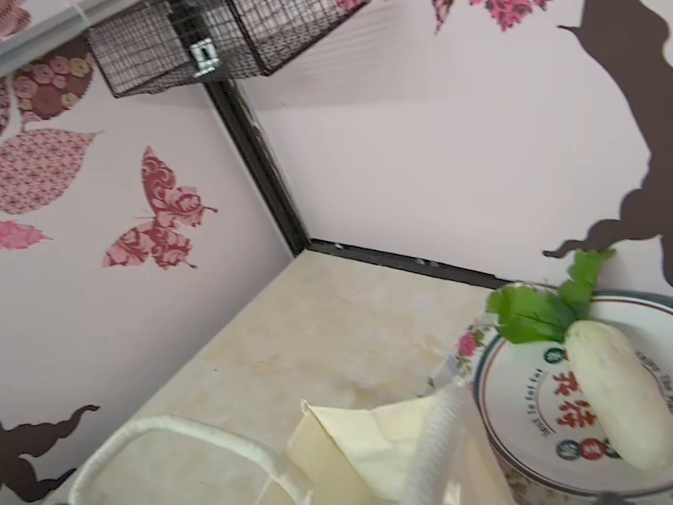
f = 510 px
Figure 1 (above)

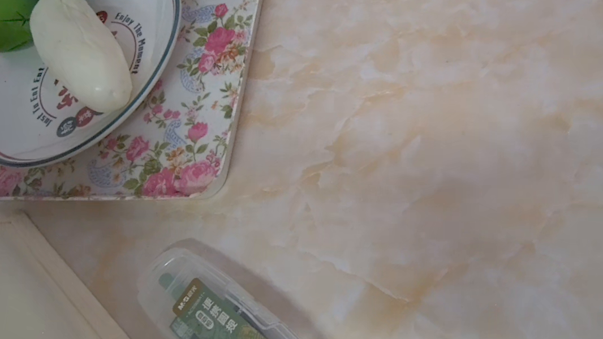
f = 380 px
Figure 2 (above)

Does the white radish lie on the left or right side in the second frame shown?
left
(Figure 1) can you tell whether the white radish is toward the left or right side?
right
